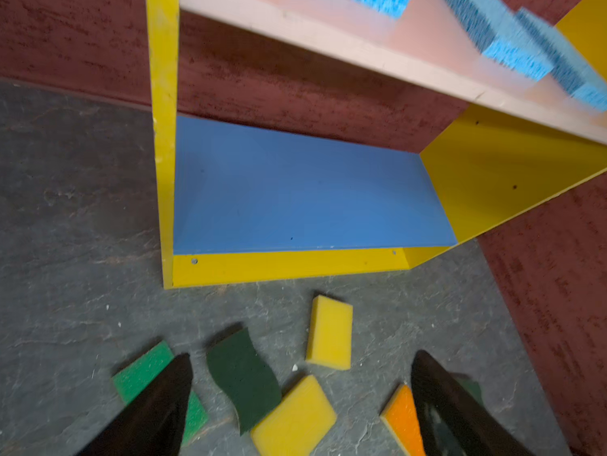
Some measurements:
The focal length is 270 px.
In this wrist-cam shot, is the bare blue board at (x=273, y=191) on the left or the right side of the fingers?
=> left
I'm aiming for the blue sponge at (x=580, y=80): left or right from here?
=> right
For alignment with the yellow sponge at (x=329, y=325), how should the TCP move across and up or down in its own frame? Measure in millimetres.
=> right 49 millimetres / down 284 millimetres
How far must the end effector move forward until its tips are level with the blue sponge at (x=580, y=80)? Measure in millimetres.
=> about 223 millimetres
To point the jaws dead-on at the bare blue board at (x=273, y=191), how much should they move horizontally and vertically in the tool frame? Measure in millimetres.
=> left 41 millimetres / down 71 millimetres
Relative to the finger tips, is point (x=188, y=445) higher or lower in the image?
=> lower
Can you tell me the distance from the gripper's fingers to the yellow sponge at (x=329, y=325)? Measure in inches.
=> about 16 inches
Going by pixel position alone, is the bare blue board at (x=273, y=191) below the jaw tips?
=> no
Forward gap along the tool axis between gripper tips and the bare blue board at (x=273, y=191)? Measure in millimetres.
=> about 312 millimetres
